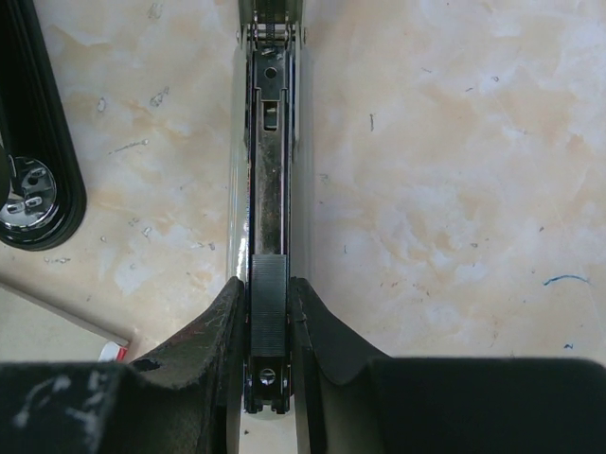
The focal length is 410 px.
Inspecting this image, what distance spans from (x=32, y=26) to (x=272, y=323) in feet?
0.528

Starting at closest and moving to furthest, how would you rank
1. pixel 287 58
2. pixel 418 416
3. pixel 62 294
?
pixel 418 416 → pixel 287 58 → pixel 62 294

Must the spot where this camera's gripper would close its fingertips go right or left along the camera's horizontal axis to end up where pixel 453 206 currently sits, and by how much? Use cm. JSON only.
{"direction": "right", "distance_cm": 7.4}

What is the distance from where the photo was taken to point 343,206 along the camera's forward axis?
172mm

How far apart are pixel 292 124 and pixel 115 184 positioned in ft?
0.270

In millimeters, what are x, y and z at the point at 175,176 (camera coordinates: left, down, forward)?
(54, -21, 171)

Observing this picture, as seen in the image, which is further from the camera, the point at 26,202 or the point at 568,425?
the point at 26,202

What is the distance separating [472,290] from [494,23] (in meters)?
0.115

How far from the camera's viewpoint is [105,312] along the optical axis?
0.549 ft

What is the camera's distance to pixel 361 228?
6.78 inches

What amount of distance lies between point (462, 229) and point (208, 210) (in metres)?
0.106

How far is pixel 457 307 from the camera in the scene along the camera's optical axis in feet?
0.564

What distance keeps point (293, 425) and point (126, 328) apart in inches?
3.15

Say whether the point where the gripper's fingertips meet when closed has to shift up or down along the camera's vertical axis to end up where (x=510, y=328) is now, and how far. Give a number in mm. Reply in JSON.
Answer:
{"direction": "down", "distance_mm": 21}

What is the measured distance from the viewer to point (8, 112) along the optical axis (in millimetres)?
162

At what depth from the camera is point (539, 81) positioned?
178 mm

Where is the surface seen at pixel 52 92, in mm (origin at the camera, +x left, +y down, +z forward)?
(107, -57, 168)

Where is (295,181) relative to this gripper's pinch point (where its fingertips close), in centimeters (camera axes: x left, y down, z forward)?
(-0.8, -4.0, 2.0)

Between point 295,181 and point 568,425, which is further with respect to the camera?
point 295,181

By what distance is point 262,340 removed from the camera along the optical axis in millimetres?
133

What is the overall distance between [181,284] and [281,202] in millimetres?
61

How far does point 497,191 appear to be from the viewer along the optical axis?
17.5 centimetres

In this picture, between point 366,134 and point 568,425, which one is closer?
point 568,425

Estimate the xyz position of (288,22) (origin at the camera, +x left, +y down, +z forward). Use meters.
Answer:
(0.005, -0.073, 0.145)

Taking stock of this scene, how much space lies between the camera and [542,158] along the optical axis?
0.176m

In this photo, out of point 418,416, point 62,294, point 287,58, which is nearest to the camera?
point 418,416

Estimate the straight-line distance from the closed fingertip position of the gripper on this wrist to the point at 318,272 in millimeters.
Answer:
28
